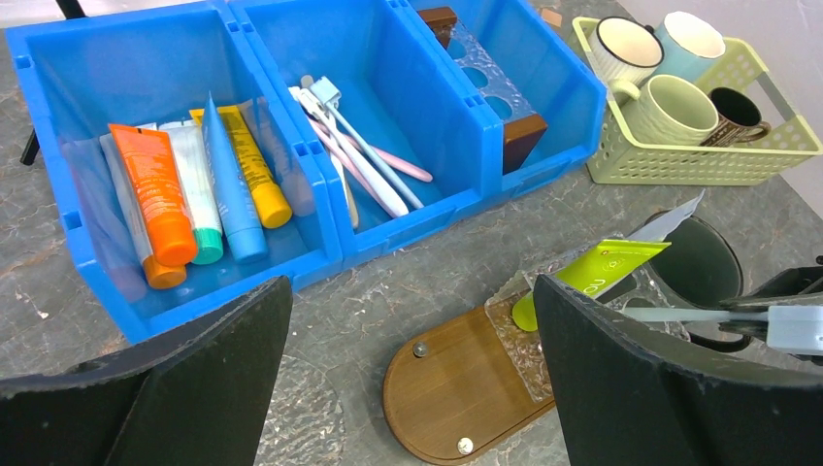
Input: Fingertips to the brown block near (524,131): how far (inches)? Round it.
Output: 12
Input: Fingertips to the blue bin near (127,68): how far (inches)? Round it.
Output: 13
